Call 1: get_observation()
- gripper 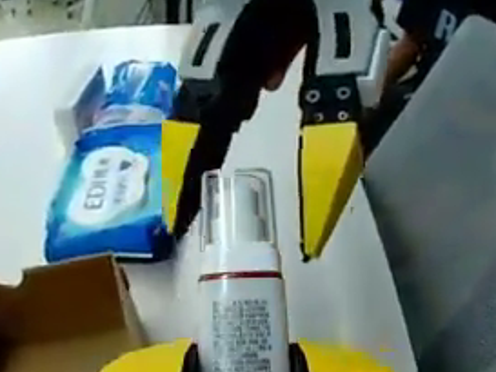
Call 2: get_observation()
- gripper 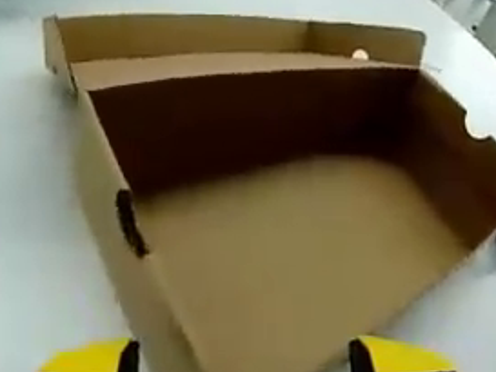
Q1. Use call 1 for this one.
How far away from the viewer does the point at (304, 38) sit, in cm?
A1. 19.6

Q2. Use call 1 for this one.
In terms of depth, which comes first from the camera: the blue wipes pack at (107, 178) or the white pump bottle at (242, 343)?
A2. white pump bottle

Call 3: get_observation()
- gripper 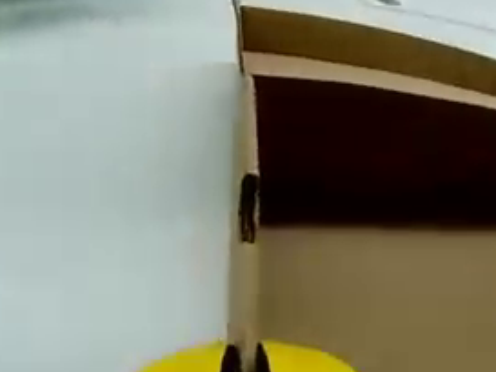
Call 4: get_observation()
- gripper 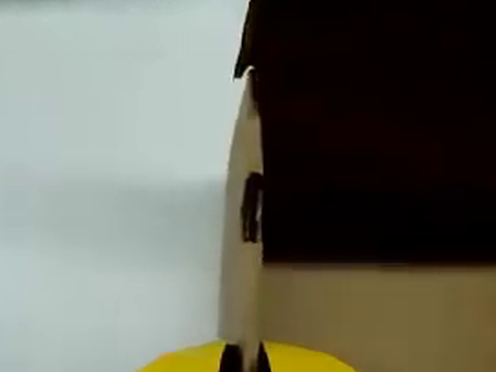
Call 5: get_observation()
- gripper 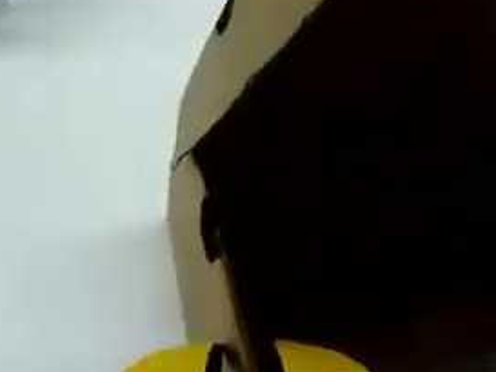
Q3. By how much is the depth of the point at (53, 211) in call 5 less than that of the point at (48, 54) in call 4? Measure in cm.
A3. 6.8

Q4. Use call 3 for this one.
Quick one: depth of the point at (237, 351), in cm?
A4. 10.6

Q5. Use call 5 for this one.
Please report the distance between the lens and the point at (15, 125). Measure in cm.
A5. 26.0

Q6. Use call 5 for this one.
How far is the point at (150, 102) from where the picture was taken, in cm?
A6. 31.8

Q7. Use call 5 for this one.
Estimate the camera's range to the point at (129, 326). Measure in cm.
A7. 18.8

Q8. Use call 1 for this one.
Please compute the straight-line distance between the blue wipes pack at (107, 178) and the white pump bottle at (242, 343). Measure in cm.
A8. 28.4

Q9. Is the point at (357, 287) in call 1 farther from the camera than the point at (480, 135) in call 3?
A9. Yes

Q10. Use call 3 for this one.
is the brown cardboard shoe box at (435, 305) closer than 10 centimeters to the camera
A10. No

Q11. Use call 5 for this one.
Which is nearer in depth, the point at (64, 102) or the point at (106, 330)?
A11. point at (106, 330)

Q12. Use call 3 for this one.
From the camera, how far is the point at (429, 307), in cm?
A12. 18.9

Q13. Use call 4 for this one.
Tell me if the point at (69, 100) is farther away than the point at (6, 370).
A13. Yes

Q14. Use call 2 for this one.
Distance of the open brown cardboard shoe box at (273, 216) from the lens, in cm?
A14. 26.5

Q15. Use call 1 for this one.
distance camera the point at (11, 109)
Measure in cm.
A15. 50.9

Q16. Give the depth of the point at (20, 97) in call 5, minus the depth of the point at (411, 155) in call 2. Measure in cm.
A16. -5.8

